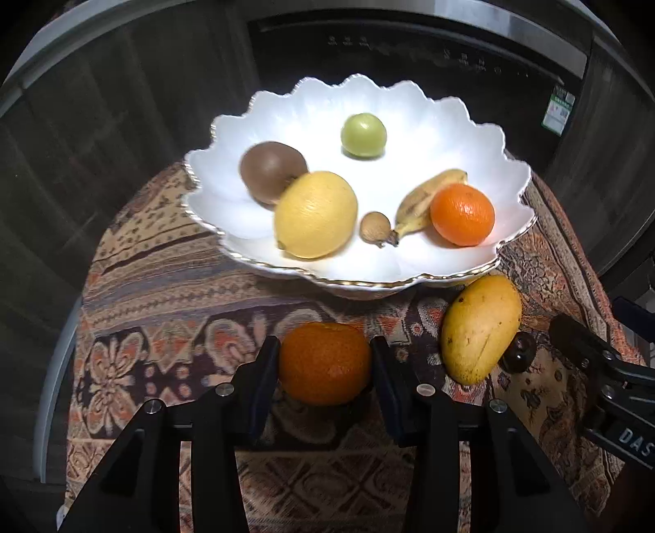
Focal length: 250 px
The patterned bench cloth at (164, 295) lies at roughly 187 mm from the camera.
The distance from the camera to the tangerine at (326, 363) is 99 mm.
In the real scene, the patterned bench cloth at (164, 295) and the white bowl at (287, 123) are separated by 216 mm, point to point.
